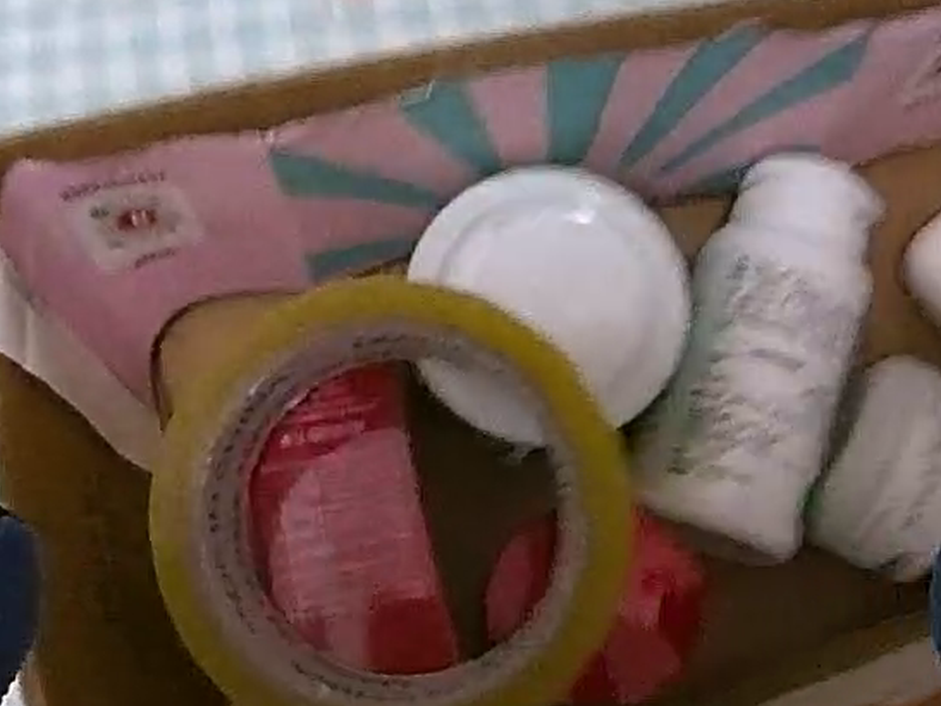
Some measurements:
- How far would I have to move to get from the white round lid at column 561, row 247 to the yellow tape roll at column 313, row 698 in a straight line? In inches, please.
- roughly 4.9 in
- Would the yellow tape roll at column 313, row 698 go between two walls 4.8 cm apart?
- no
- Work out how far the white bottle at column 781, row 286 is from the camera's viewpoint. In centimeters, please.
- roughly 27.4 cm
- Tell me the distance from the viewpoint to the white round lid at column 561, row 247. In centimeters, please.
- roughly 26.6 cm
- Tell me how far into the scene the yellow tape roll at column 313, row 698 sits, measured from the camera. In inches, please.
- roughly 7.8 in
